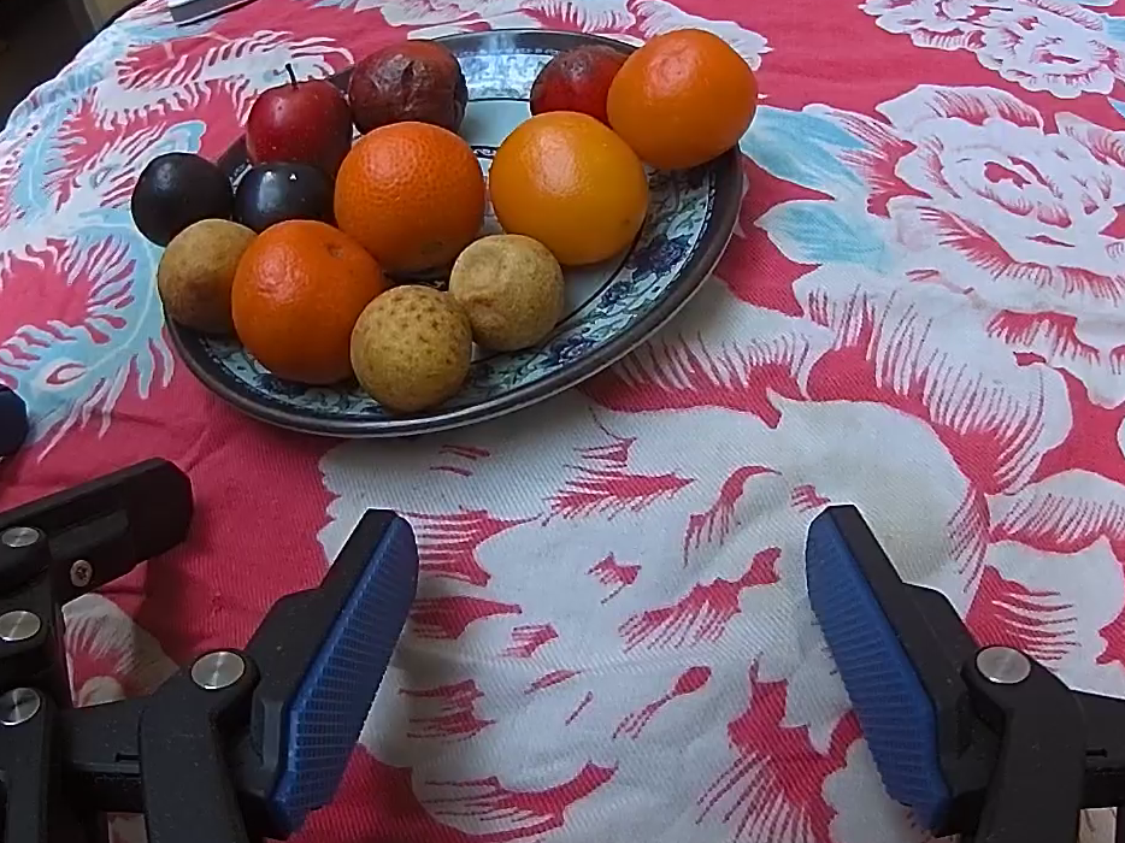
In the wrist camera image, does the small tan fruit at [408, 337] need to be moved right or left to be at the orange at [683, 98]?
right
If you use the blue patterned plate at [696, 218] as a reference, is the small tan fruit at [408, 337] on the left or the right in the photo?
left
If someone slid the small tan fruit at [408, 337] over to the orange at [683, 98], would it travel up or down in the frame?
up
